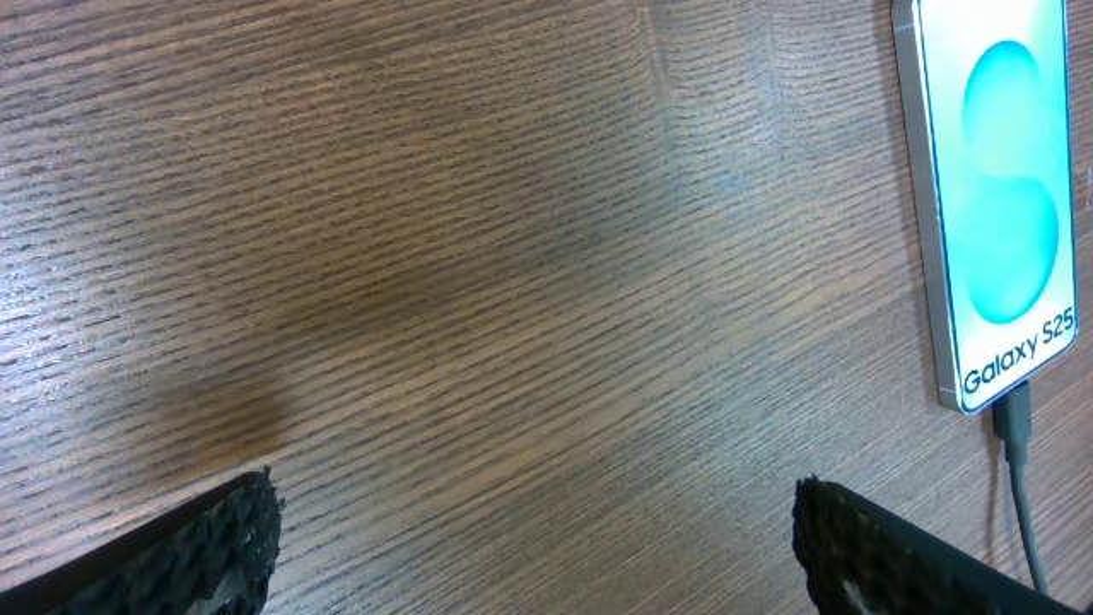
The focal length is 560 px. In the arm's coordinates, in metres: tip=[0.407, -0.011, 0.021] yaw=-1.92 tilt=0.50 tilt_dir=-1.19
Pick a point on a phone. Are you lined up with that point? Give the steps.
Phone: pixel (981, 48)
Where the gripper would land: (485, 435)
Error right in the picture ≈ 0.154 m
Error up in the picture ≈ 0.105 m
Picture right, in the arm's axes = (cos(yaw), sin(yaw)) = (cos(-1.92), sin(-1.92)) = (-0.342, -0.940)
Picture up, in the arm's axes = (-sin(yaw), cos(yaw)) = (0.940, -0.342)
Move = error right · picture right + error up · picture up = 0.154 · (-0.342, -0.940) + 0.105 · (0.940, -0.342) = (0.046, -0.181) m
Goal = tip + move = (0.407, -0.011) + (0.046, -0.181) = (0.453, -0.192) m
Distance to move = √(0.046² + (-0.181)²) = 0.187 m
Lined up (within 0.02 m)? 0.187 ≥ 0.02, so no
